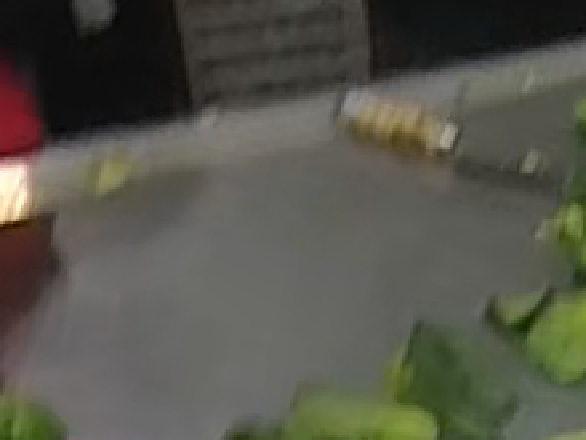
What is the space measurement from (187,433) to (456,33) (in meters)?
1.54

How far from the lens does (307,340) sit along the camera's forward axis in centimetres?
94.7

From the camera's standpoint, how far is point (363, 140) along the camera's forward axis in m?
1.10

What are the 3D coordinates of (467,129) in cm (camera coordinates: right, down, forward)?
(12.4, -6.4, 108.0)

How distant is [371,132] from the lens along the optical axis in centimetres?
109.7

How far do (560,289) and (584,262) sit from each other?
2.9 centimetres

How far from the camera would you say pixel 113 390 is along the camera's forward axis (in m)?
0.93

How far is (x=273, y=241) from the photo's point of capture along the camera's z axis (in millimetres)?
1026

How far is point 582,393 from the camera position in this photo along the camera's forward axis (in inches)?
34.48

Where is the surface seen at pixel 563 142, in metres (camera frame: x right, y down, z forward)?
(0.189, -0.054, 1.058)

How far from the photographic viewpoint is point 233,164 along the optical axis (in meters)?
1.10

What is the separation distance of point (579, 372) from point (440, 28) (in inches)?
60.67

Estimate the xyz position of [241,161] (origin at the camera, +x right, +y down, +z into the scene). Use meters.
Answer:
(-0.037, -0.042, 1.103)

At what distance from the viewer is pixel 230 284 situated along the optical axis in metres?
1.00

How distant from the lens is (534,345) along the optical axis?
896mm

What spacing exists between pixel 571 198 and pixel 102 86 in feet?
5.51
